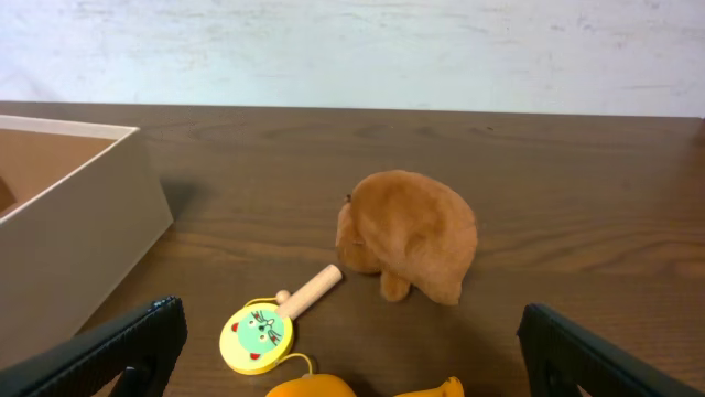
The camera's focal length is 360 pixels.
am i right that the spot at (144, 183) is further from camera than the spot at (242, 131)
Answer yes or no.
no
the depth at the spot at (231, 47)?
54.6 cm
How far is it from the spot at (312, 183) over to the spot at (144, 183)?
16.9 cm
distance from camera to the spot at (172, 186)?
40.3 cm
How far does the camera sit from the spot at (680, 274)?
30.0 cm
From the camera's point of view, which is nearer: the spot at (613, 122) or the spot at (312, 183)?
the spot at (312, 183)
